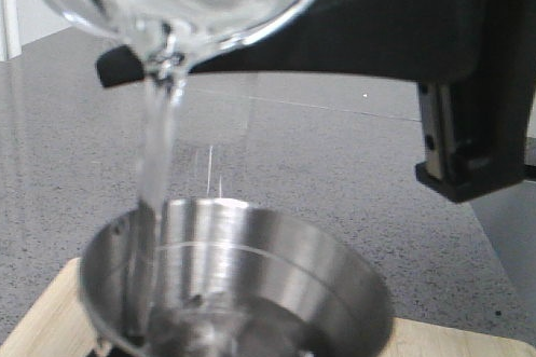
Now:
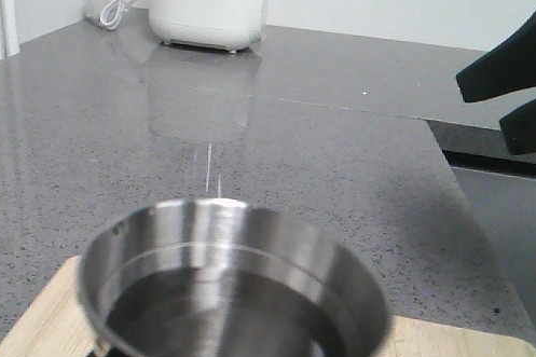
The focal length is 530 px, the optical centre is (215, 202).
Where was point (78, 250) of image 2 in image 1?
[79, 252]
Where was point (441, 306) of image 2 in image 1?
[442, 309]
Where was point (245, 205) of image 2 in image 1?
[246, 206]
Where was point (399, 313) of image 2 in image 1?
[400, 315]
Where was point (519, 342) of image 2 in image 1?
[520, 344]
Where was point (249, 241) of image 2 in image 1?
moved
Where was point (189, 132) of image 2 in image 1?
[190, 133]
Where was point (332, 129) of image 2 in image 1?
[333, 132]
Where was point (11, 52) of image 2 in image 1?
[13, 53]
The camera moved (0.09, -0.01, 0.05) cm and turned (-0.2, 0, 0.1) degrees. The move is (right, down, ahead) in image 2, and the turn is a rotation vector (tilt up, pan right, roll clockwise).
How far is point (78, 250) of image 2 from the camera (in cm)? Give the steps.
Match in image 1: (79, 252)
Lens distortion: small
With the camera's turn undone = (79, 252) rotated by (0.2, 0, -0.1) degrees = (79, 250)
Shift in x = 79 − 78 = 1 px, too small to triangulate
Estimated depth ≈ 37.0 cm
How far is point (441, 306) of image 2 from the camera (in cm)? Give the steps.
Match in image 1: (442, 309)
Lens distortion: small
With the camera's turn undone = (442, 309) rotated by (0.2, 0, -0.1) degrees = (442, 307)
Shift in x = 442 − 441 = 1 px, too small to triangulate
Estimated depth ≈ 35.8 cm
